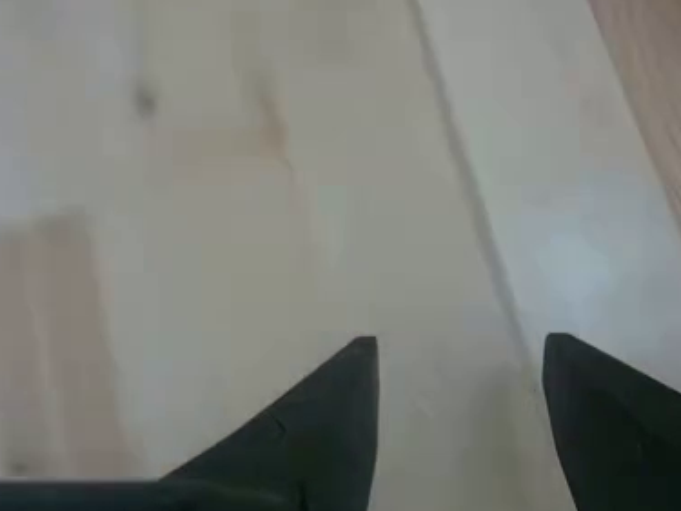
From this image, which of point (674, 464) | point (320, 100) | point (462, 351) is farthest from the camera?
point (320, 100)

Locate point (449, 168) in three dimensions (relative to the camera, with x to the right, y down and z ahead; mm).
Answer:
(27, -22, 147)

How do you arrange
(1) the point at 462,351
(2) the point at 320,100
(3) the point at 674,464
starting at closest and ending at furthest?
(3) the point at 674,464 < (1) the point at 462,351 < (2) the point at 320,100

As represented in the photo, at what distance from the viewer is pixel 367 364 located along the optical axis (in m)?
0.09

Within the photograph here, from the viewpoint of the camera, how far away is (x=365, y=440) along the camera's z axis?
87 millimetres

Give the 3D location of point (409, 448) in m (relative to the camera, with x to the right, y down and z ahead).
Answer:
(0.015, 0.043, 0.131)

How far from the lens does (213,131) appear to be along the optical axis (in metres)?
0.16

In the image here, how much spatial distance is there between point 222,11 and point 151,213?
6.0 cm

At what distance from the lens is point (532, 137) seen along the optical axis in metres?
0.15

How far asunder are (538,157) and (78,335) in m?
0.12

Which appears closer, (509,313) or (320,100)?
(509,313)

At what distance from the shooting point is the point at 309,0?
6.49 inches

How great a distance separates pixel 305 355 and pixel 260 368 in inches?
0.43

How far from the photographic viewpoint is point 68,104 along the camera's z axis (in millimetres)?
167

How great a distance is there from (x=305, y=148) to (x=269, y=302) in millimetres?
40

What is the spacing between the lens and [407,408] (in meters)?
0.13

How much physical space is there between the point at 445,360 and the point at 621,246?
0.165 feet

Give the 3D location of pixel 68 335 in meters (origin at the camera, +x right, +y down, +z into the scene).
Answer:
(-0.064, 0.019, 0.149)

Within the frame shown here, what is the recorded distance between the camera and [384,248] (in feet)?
0.47

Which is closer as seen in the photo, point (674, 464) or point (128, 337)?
point (674, 464)

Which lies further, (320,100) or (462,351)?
(320,100)

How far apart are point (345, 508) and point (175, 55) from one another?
0.13m

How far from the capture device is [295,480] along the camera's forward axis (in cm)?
5.9
